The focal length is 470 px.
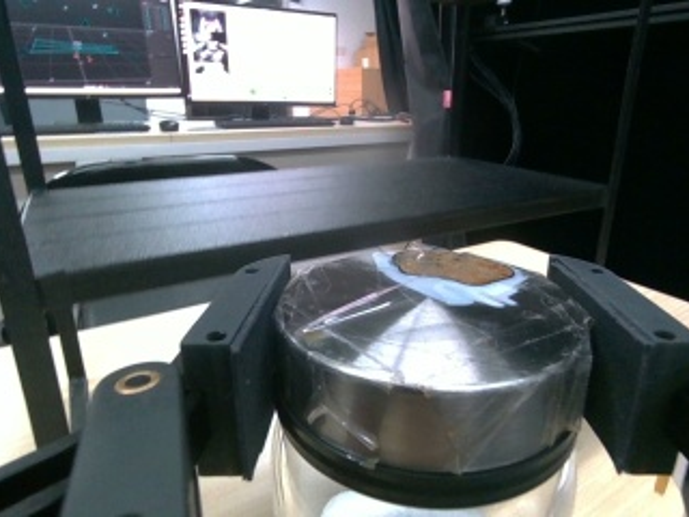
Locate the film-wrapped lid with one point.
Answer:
(433,345)

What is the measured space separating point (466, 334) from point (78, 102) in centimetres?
188.4

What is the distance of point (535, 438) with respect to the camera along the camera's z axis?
69 millimetres

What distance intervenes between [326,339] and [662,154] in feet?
4.370

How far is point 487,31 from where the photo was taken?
4.652 ft

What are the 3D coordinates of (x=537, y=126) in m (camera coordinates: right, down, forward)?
(0.635, -0.435, 1.501)

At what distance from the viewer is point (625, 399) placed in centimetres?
7.3

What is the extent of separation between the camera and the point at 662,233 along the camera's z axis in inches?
45.74

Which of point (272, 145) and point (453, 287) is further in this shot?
point (272, 145)

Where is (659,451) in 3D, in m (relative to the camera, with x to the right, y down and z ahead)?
(0.051, 0.031, 0.071)

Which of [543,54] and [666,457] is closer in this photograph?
[666,457]

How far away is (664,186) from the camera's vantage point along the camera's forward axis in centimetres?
112.6

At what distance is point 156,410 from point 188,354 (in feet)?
0.036

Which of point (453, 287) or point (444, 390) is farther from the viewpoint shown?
point (453, 287)

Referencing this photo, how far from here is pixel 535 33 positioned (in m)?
1.284

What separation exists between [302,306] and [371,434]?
2.8 cm

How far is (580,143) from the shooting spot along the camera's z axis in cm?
137.2

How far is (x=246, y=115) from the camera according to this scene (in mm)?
1893
